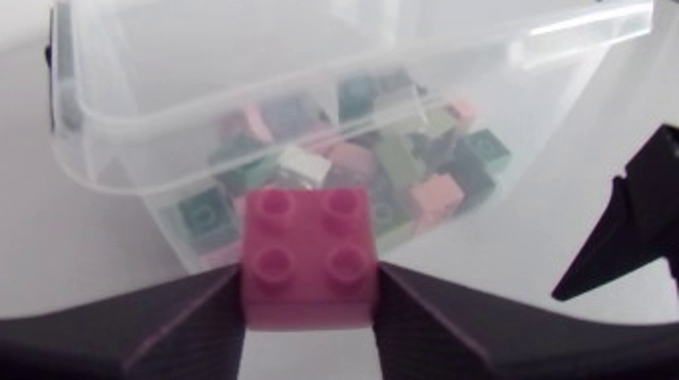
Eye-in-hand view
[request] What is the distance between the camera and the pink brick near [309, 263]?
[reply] Depth: 10.1cm.
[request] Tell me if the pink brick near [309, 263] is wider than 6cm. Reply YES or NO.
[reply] NO
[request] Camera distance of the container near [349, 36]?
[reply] I'd say 33.1cm.
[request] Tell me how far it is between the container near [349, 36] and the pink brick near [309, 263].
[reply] It's about 25.8cm.
